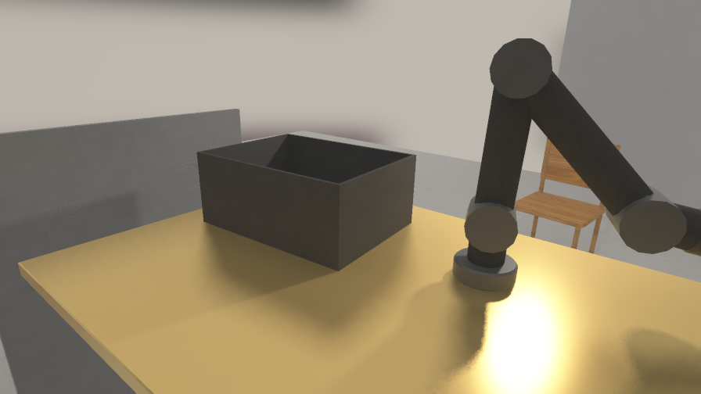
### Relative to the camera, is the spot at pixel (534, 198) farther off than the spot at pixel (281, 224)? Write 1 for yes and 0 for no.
1

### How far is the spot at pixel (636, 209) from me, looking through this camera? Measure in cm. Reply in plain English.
Approximately 63.2 cm.

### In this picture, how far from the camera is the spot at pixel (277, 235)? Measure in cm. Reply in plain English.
Roughly 86.7 cm from the viewpoint.

